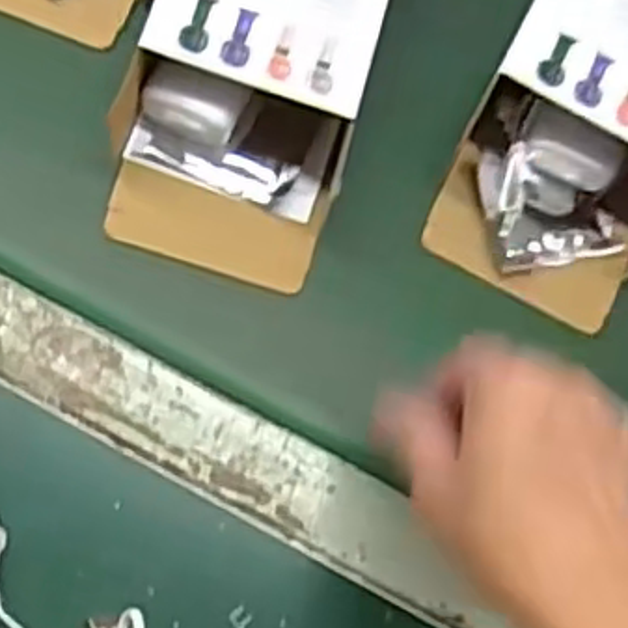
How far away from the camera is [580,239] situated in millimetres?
508

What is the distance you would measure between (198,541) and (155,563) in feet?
0.063

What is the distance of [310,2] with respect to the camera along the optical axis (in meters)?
0.462

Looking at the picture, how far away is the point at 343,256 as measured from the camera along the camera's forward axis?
482 millimetres

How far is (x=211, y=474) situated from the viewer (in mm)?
428

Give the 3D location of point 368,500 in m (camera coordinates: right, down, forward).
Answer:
(0.022, 0.079, 0.438)

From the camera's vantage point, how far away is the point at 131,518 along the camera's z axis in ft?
1.338

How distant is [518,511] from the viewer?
12.80 inches

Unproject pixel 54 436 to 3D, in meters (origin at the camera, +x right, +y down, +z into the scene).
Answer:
(-0.105, 0.050, 0.410)

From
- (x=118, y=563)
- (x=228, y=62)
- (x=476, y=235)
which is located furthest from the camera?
(x=476, y=235)

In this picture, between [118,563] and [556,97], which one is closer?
[118,563]

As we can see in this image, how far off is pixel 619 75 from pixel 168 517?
0.923ft

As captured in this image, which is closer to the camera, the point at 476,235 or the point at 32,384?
the point at 32,384

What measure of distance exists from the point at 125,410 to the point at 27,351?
0.049 metres

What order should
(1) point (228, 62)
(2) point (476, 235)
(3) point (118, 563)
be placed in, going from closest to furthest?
1. (3) point (118, 563)
2. (1) point (228, 62)
3. (2) point (476, 235)

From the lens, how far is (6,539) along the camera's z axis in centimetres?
39.1

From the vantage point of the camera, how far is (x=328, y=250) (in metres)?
0.482

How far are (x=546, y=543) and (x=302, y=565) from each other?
129 millimetres

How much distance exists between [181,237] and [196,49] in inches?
3.23

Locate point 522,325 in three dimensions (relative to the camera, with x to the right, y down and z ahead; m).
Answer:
(0.095, 0.006, 0.493)

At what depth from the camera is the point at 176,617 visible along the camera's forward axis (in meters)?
0.399

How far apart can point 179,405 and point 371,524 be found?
3.72 inches

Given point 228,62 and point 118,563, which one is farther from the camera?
point 228,62
